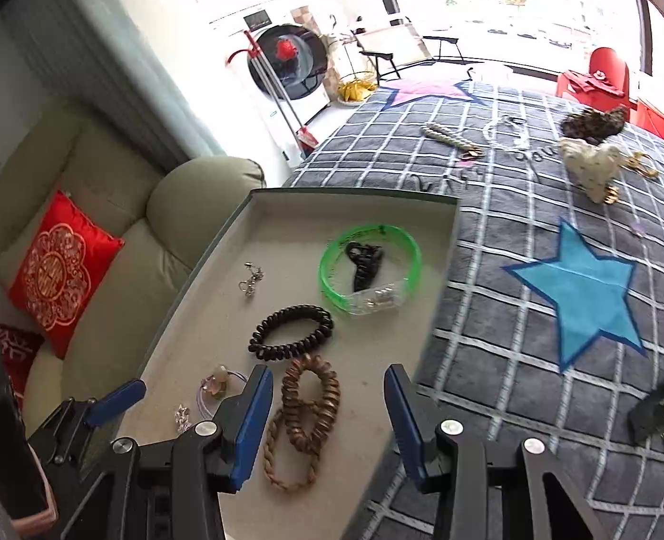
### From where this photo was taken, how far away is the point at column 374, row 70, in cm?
164.7

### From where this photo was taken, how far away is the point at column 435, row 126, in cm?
31.6

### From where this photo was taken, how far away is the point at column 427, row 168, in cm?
27.7

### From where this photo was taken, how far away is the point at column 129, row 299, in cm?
47.9

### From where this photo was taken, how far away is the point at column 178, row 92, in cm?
65.9

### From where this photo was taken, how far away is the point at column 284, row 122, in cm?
117.9

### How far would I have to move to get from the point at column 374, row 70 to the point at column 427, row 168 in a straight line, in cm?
187.5

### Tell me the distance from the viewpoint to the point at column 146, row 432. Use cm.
19.5

